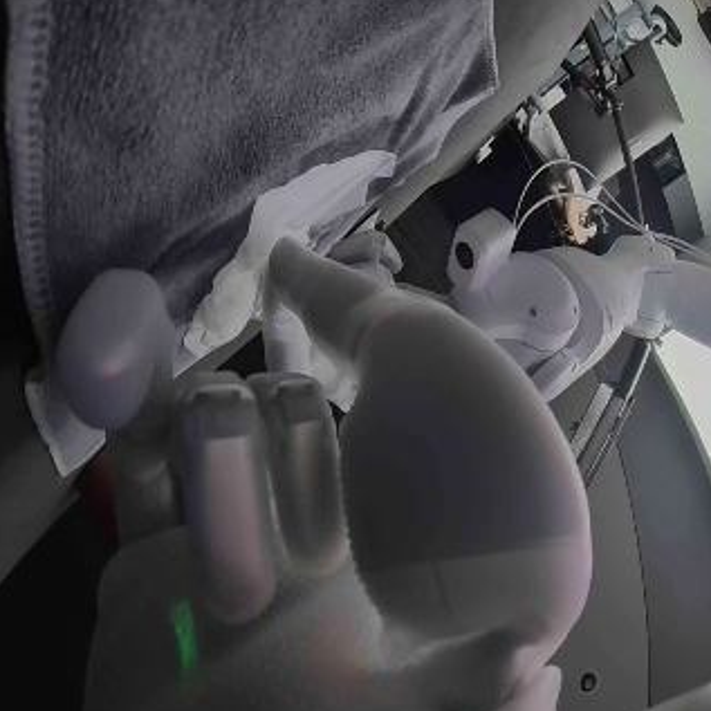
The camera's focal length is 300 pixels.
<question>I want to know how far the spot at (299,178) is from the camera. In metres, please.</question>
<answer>0.128</answer>
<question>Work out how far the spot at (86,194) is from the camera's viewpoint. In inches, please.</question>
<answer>1.7</answer>
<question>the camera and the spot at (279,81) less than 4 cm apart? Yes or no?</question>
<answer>No.</answer>
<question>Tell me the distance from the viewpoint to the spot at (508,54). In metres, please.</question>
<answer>0.181</answer>
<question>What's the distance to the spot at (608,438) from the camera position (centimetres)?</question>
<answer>60.8</answer>
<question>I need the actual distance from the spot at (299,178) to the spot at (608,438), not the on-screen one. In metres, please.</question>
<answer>0.860</answer>
